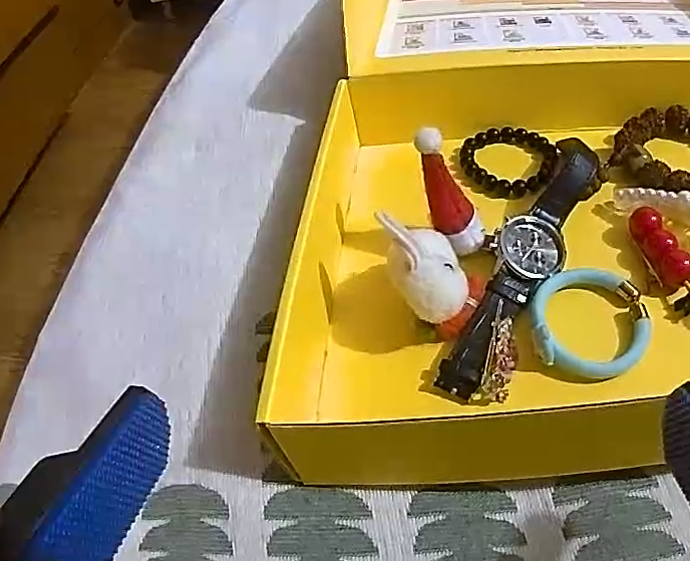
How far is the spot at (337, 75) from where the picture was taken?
That's 47.9 centimeters.
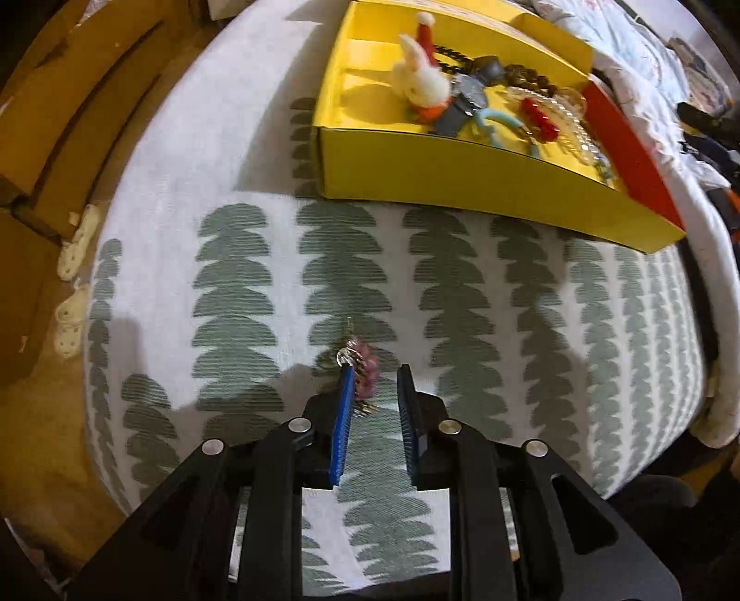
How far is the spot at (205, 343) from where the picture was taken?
That's 13.2 centimeters.
